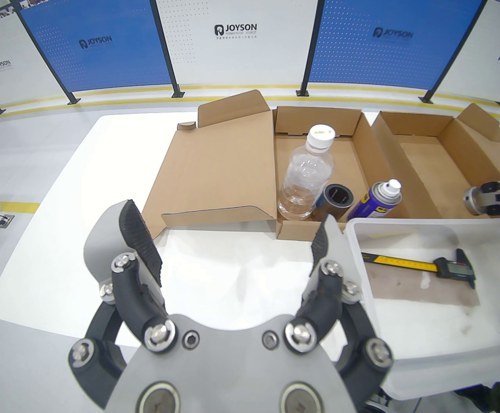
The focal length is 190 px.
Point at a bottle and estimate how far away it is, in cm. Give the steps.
Location: (309, 171)
Edge pixels: (288, 166), (329, 179)
Apparent span = sqrt((329 - 288)**2 + (179 - 166)**2) = 43 px
Physical span ~ 5.9 cm
Distance = focal length * physical span / apparent span = 190 * 5.9 / 43 = 26.1 cm
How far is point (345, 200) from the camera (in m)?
0.311
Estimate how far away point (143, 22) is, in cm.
166.7
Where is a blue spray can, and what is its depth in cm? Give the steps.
Location: (383, 197)
Edge pixels: (366, 194), (386, 214)
Apparent span = sqrt((386 - 366)**2 + (214 - 194)**2) = 28 px
Physical span ~ 4.3 cm
Distance = focal length * physical span / apparent span = 190 * 4.3 / 28 = 29.2 cm
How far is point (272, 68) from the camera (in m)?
1.953
